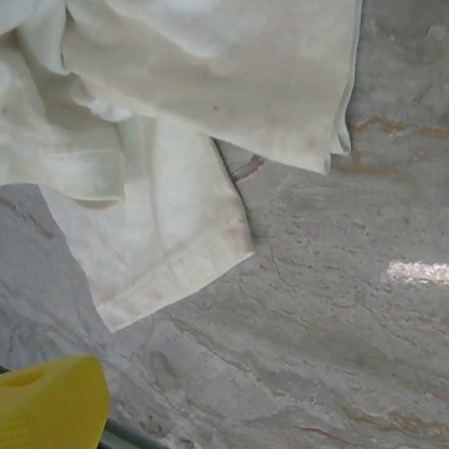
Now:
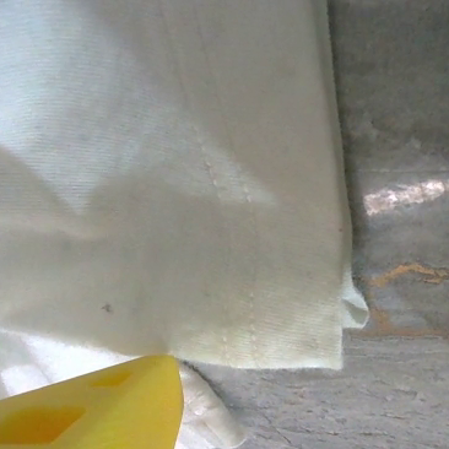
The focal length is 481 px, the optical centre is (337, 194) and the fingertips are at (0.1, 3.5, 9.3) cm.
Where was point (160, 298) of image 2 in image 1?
[243, 107]
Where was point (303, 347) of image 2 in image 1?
[308, 145]
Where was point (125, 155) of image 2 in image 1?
[256, 24]
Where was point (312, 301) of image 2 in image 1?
[320, 115]
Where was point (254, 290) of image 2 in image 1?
[292, 106]
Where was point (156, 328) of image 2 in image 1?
[235, 124]
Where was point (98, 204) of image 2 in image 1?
[233, 51]
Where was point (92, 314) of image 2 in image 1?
[207, 109]
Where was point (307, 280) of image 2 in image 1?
[322, 107]
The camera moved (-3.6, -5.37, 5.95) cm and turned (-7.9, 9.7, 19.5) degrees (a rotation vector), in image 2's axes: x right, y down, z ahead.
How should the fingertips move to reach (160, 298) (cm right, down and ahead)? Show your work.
Match in image 1: (243, 107)
Lens distortion: small
Without the rotation = (243, 107) rotated by (7.9, -9.7, -19.5) degrees = (114, 85)
Disparity in y = 85 − 298 = -213 px
Pixels from centre = 85 − 194 = -109 px
Depth = (focal length × move down − pixels from centre × move ahead) / disparity = (481 × (-5.37) − (-109) × 5.95) / (-213) = (-2582.97 − (-648.55)) / (-213) = -1934.42 / (-213) = 9.1 cm
Right of the camera = (x − centre x) × depth / focal length = (160 − 337) × 9.1 / 481 = -3.3 cm
Down from the camera = (y − centre y) × depth / focal length = (298 − 194) × 9.1 / 481 = 2.0 cm
Offset = (right, down, depth) − fingertips = (-3.3, 2.0, 9.1) − (0.1, 3.5, 9.3) = (-3.4, -1.5, -0.2) cm
Between the fingers? maybe
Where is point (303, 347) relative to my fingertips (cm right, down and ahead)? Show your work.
Match in image 1: (308, 145)
Lens distortion: small
Without the rotation = (308, 145) rotated by (7.9, -9.7, -19.5) degrees = (197, 103)
Disparity in y = 103 − 347 = -244 px
Pixels from centre = 103 − 194 = -91 px
Depth = (focal length × move down − pixels from centre × move ahead) / disparity = (481 × (-5.37) − (-91) × 5.95) / (-244) = (-2582.97 − (-541.45)) / (-244) = -2041.52 / (-244) = 8.4 cm
Right of the camera = (x − centre x) × depth / focal length = (303 − 337) × 8.4 / 481 = -0.6 cm
Down from the camera = (y − centre y) × depth / focal length = (347 − 194) × 8.4 / 481 = 2.7 cm
Offset = (right, down, depth) − fingertips = (-0.6, 2.7, 8.4) − (0.1, 3.5, 9.3) = (-0.7, -0.8, -0.9) cm
Between the fingers? maybe
